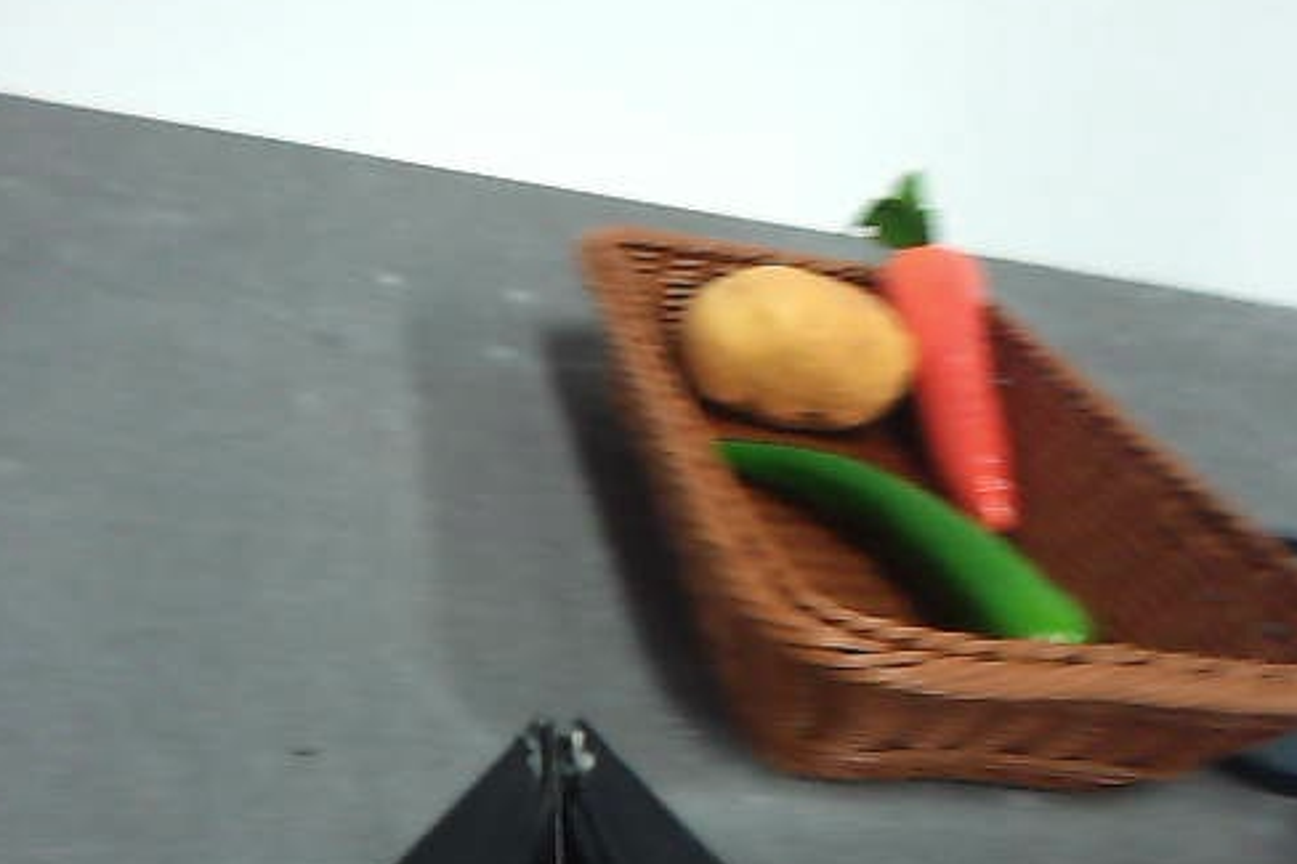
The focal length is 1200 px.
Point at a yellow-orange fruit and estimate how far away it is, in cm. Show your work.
Location: (798, 344)
Edges: (679, 348), (912, 348)
Apparent size = 912 - 679 = 233 px
True size: about 9.0 cm
Depth = focal length * true size / apparent size = 1200 * 9.0 / 233 = 46.4 cm
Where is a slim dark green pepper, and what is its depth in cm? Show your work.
Location: (912, 546)
Edges: (886, 567), (940, 495)
Apparent size = sqrt((940 - 886)^2 + (567 - 495)^2) = 90 px
True size: about 3.0 cm
Depth = focal length * true size / apparent size = 1200 * 3.0 / 90 = 40.0 cm
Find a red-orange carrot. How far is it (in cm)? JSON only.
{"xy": [952, 368], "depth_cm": 47.2}
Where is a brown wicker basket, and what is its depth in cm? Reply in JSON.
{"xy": [1178, 679], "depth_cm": 29.2}
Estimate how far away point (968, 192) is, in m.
0.799
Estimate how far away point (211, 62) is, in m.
0.686
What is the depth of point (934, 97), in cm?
76.1
